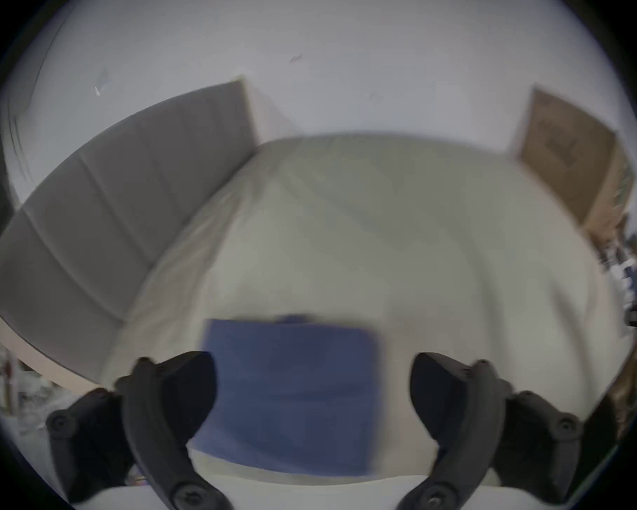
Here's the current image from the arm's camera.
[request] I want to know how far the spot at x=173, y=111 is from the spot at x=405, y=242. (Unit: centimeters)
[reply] 67.6 centimeters
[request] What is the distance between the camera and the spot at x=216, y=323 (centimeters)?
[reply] 26.1 centimeters
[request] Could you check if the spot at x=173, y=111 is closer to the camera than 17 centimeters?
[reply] no
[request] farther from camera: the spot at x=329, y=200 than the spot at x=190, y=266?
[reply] yes
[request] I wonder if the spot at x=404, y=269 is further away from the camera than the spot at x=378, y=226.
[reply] no
